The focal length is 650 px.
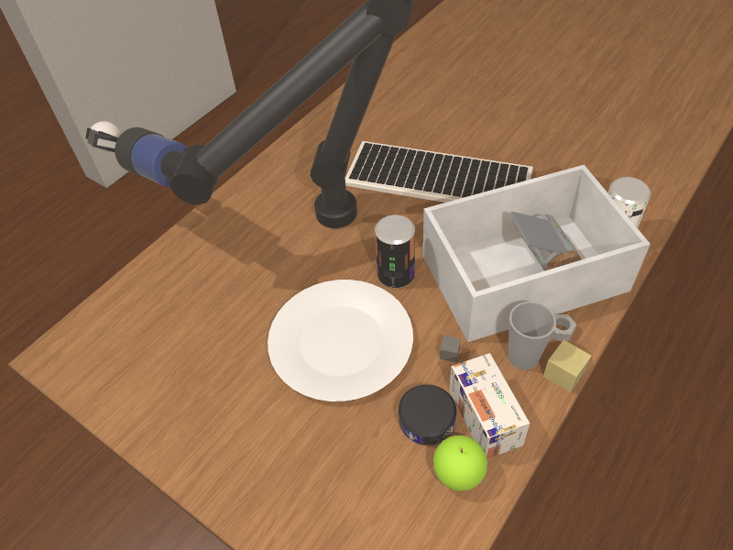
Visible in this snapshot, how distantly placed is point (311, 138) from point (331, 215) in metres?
0.278

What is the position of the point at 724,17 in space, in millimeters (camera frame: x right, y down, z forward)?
(897, -644, 1632)

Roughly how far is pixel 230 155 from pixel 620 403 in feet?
4.026

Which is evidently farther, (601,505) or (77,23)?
(77,23)

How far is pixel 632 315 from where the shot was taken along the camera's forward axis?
1846mm

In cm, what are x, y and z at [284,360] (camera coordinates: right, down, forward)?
(-13.1, 13.7, 104.1)

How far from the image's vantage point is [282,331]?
1.078 m

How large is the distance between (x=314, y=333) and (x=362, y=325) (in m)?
0.080

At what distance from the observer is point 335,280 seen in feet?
3.727

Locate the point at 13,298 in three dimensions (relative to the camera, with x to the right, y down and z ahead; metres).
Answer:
(-1.087, 0.072, 2.003)

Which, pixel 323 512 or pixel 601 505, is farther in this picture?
pixel 601 505

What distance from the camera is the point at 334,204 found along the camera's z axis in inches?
47.58

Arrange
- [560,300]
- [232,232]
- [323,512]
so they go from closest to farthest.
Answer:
1. [323,512]
2. [560,300]
3. [232,232]

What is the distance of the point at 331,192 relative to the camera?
118.6 centimetres

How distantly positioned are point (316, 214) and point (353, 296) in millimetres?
205

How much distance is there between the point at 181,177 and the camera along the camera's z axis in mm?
942

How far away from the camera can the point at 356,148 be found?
1.383 metres

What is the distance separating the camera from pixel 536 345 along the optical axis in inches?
37.52

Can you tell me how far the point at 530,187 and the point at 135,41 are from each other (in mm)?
1575

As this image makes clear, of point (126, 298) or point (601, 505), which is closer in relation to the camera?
point (126, 298)

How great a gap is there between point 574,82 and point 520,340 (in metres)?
0.799

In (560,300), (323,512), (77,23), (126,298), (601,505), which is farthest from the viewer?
(77,23)

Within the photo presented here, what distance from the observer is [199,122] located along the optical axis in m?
2.518
